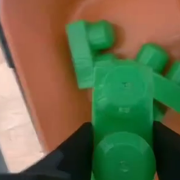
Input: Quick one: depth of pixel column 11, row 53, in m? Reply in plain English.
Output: Pixel column 11, row 53 has a depth from the camera of 0.184 m.
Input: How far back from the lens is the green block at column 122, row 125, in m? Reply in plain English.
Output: The distance between the lens and the green block at column 122, row 125 is 0.090 m.
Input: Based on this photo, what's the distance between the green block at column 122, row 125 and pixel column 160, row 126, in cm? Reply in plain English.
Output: Measured in 3D, the distance from the green block at column 122, row 125 to pixel column 160, row 126 is 1.8 cm.
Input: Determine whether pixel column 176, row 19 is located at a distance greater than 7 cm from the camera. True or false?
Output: true
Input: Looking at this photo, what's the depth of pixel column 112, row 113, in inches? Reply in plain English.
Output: Pixel column 112, row 113 has a depth from the camera of 3.6 in.
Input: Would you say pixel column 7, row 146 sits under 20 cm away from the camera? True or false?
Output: false
